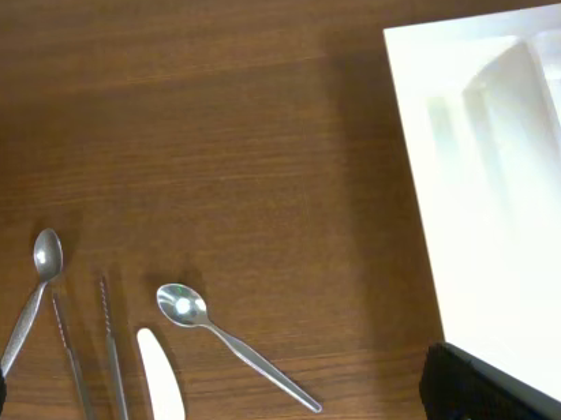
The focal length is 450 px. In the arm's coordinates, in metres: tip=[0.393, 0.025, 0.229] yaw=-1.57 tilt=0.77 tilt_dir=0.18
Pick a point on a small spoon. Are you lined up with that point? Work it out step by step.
Small spoon: at (45, 250)
Where the gripper would land if it went straight down: (270, 355)
Offset right in the picture ≈ -0.175 m
Offset up in the picture ≈ 0.078 m
Picture right, in the arm's axes = (cos(yaw), sin(yaw)) = (cos(-1.57), sin(-1.57)) = (0.001, -1.000)
Picture up, in the arm's axes = (-sin(yaw), cos(yaw)) = (1.000, 0.001)
Move = offset right × picture right + offset up × picture up = -0.175 × (0.001, -1.000) + 0.078 × (1.000, 0.001) = (0.078, 0.175) m
Target = tip + move = (0.393, 0.025) + (0.078, 0.175) = (0.471, 0.200) m
Distance to move = √(0.078² + 0.175²) = 0.192 m
Lined up (within 0.02 m)? 0.192 ≥ 0.02, so no
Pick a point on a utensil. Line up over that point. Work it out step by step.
Utensil: at (179, 300)
Where the gripper would land if it went straight down: (270, 355)
Offset right in the picture ≈ -0.066 m
Offset up in the picture ≈ 0.038 m
Picture right, in the arm's axes = (cos(yaw), sin(yaw)) = (cos(-1.57), sin(-1.57)) = (0.001, -1.000)
Picture up, in the arm's axes = (-sin(yaw), cos(yaw)) = (1.000, 0.001)
Move = offset right × picture right + offset up × picture up = -0.066 × (0.001, -1.000) + 0.038 × (1.000, 0.001) = (0.038, 0.066) m
Target = tip + move = (0.393, 0.025) + (0.038, 0.066) = (0.431, 0.091) m
Distance to move = √(0.038² + 0.066²) = 0.076 m
Lined up before moving (within 0.02 m)? 0.076 ≥ 0.02, so no
